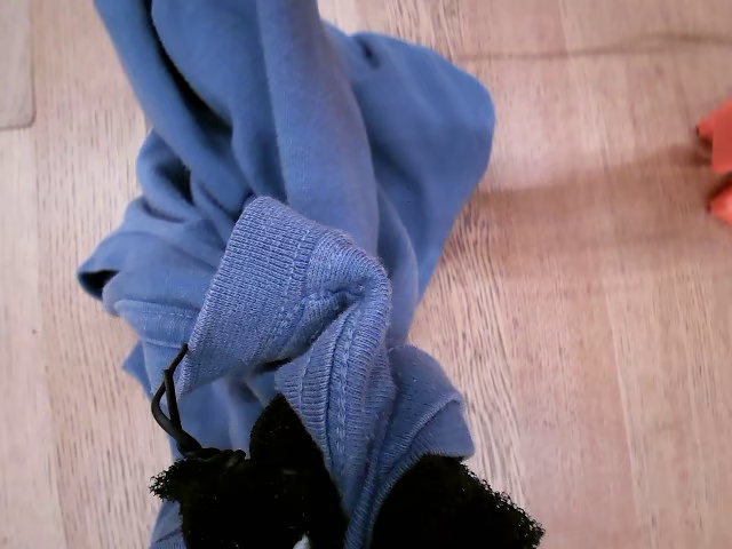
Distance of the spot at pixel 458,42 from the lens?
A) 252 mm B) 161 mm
A) 252 mm
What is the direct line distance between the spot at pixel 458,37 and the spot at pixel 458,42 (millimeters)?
4 mm.
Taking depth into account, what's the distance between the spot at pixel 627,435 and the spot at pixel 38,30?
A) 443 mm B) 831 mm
A) 443 mm
